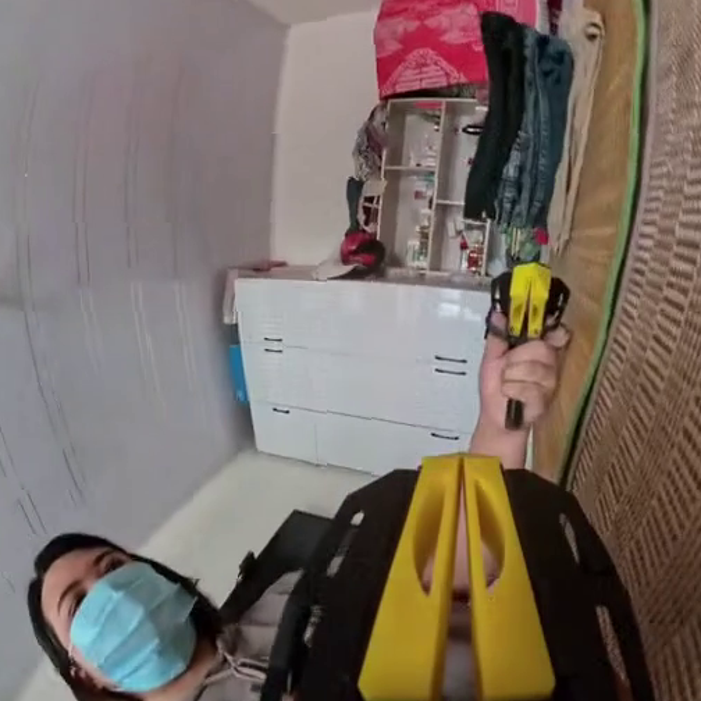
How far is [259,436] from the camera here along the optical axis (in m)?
3.30

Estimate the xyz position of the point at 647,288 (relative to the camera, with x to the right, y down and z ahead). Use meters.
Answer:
(0.273, -0.077, 0.310)

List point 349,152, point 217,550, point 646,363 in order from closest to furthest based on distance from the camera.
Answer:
point 646,363 → point 217,550 → point 349,152

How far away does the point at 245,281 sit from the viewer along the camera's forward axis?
2.95 metres

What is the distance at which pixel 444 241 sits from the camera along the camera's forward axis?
2.85 metres

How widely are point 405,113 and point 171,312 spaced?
210.5 cm

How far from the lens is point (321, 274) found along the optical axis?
107.70 inches

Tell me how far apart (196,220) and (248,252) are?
601 mm

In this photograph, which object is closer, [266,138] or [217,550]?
[217,550]

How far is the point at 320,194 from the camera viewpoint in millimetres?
3345

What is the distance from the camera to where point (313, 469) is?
3.08m

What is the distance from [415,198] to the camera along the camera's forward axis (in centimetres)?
290.9

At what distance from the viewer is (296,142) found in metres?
3.33

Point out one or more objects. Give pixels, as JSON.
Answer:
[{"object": "masked person", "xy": [134, 626]}]

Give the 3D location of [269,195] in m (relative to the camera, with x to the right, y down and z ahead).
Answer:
(-0.758, -1.370, 3.513)

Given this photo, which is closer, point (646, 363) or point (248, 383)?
point (646, 363)

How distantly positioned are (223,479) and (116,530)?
3.164 ft

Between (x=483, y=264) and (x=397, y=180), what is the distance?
908mm
